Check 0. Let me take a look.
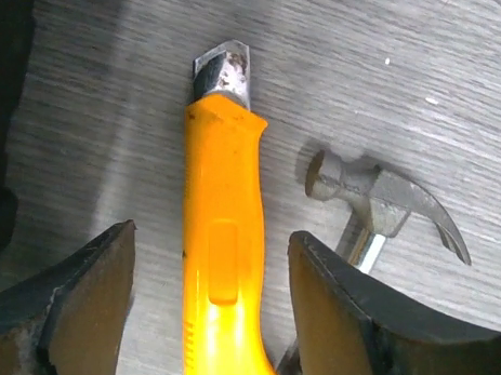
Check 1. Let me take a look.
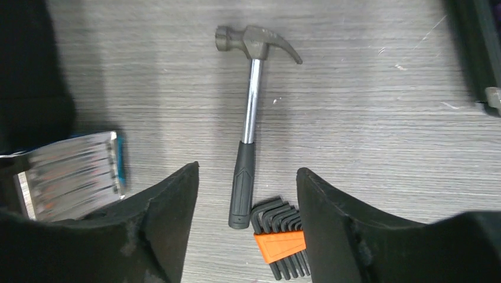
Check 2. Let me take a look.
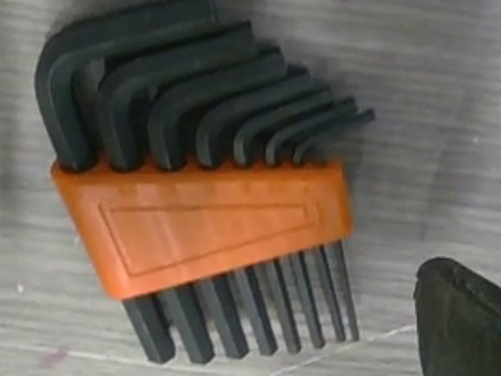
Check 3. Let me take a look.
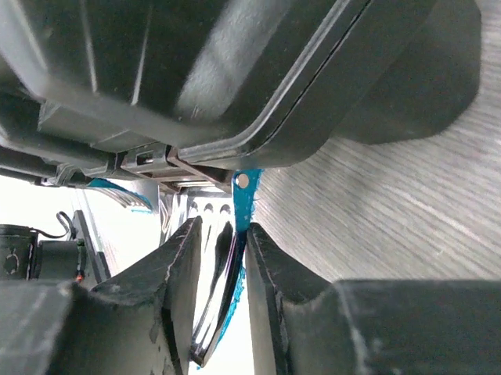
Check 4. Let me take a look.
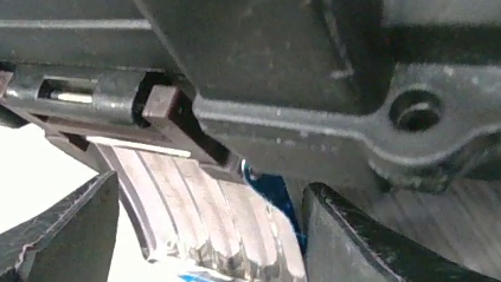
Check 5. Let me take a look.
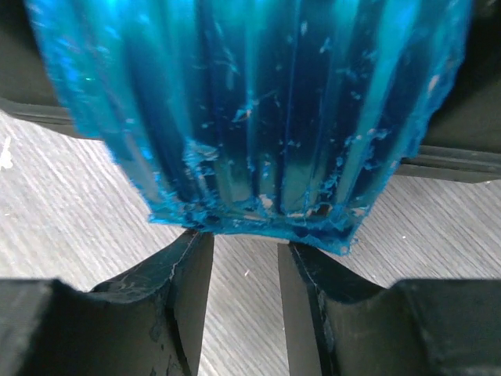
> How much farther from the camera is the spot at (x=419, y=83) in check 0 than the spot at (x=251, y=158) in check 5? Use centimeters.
9.4 cm.
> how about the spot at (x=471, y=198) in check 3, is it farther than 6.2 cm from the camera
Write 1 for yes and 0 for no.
1
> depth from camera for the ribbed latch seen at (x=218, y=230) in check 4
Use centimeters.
15.3 cm.
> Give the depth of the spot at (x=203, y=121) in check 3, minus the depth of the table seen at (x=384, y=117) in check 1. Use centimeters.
-11.9 cm.
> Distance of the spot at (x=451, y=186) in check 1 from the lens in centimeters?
20.6 cm.
